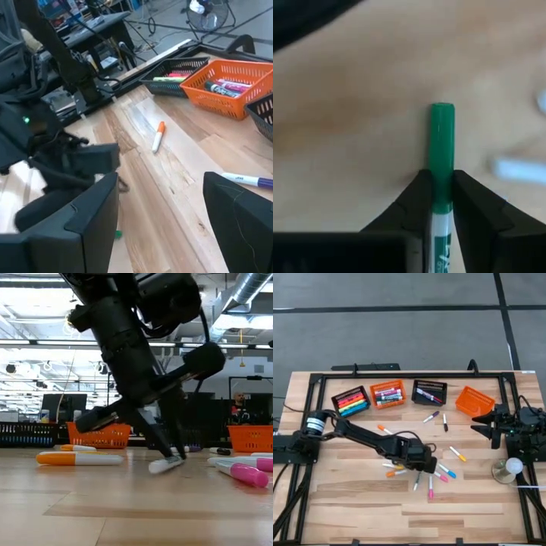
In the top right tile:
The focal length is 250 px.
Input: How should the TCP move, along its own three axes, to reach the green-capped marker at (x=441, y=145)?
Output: 0.1 inches to the left, 0.7 inches up, 0.1 inches back.
